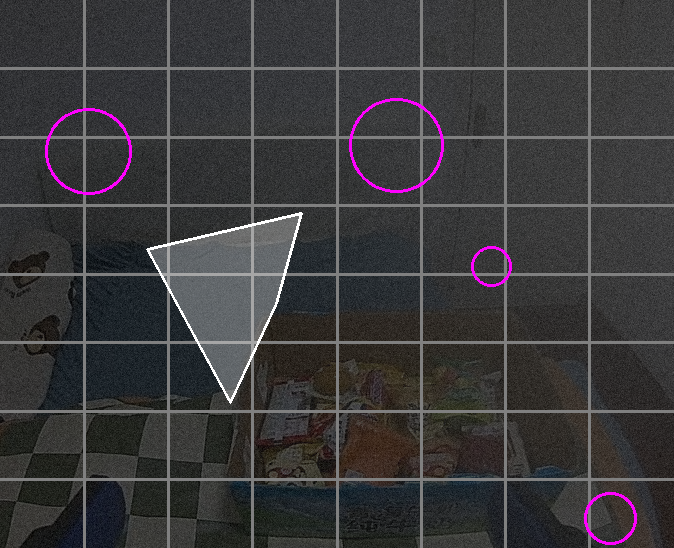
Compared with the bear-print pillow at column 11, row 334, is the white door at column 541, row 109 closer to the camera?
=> No.
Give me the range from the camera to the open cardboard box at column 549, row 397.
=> Roughly 43.5cm.
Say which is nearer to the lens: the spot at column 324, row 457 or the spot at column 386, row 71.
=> The spot at column 324, row 457.
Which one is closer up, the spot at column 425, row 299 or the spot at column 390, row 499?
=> The spot at column 390, row 499.
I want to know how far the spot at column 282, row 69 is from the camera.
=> Roughly 151.9cm.
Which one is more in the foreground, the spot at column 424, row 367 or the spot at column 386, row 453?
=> The spot at column 386, row 453.
